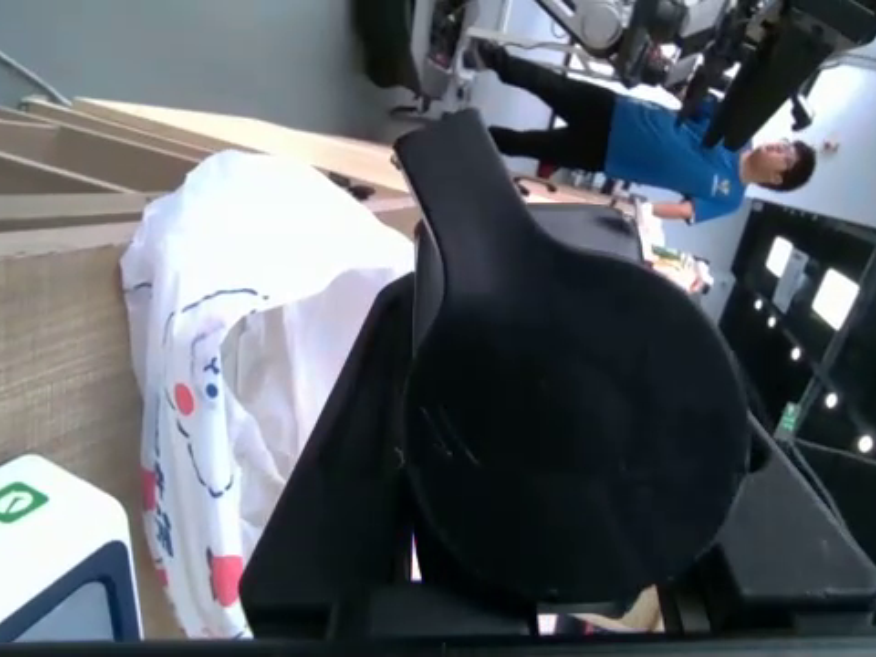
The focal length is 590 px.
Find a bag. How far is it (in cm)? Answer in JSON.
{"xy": [261, 261], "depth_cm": 27.1}
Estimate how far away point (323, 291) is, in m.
0.293
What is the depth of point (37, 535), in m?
0.213
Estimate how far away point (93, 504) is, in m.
0.233
